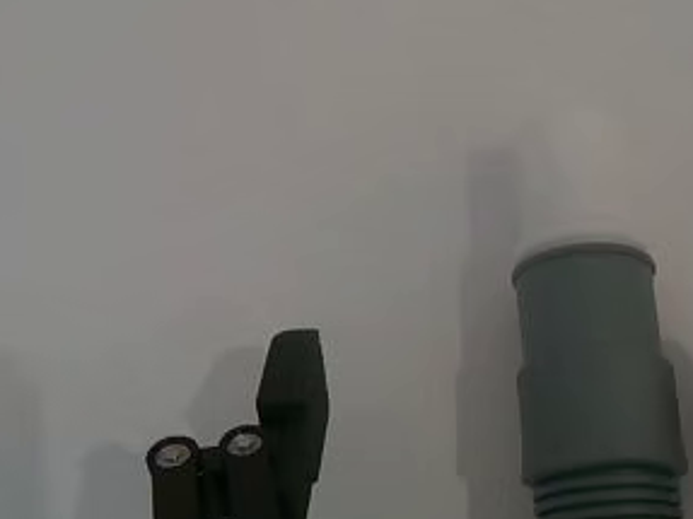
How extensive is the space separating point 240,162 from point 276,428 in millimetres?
77

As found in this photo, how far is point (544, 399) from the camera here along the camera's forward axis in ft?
0.500

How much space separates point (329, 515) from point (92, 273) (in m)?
0.072

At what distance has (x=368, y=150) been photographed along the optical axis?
8.32 inches

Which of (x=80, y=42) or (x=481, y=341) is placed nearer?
(x=481, y=341)

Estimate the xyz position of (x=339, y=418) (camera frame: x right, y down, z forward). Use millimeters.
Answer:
(-1, 31, 187)

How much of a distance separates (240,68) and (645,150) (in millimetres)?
95

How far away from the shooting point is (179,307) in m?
0.202

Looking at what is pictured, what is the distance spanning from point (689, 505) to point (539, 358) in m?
0.044

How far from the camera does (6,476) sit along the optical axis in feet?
0.630

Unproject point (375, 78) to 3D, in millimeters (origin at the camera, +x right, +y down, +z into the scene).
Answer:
(7, -41, 219)

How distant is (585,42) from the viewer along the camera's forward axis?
214 mm

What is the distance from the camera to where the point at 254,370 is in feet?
0.639

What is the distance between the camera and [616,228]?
0.194 metres

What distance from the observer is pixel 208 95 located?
0.733ft

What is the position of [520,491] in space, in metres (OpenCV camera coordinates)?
(0.033, 0.043, 0.176)

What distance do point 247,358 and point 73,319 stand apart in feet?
0.122

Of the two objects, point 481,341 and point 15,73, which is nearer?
point 481,341

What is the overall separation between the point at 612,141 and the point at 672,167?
0.014 m

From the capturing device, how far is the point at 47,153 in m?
0.223
